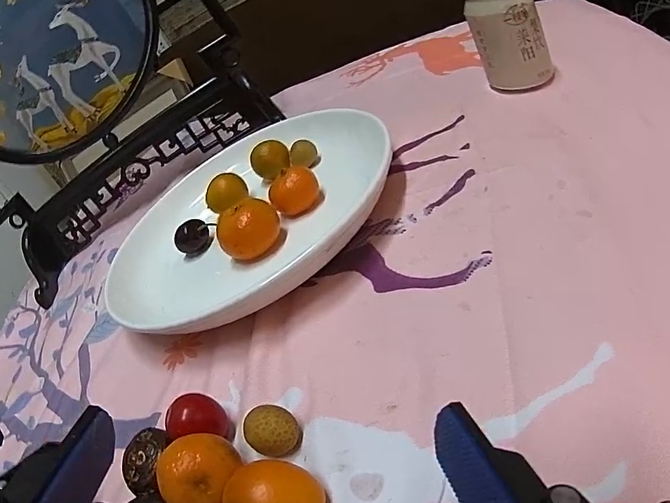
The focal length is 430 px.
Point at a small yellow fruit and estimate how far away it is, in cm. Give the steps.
Position in the image: (273, 430)
Edges: (251, 410), (291, 451)
Apparent span = √((291 − 251)² + (451 − 410)²) = 57 px
Real span ≈ 2.6 cm
Depth = focal length × real span / apparent span = 430 × 2.6 / 57 = 19.6 cm
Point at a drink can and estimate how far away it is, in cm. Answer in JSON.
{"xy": [499, 12], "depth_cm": 25.0}
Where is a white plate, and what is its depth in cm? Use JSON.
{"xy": [156, 291], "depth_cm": 34.6}
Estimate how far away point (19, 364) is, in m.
0.436
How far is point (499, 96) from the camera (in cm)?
30.3
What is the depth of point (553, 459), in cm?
12.4
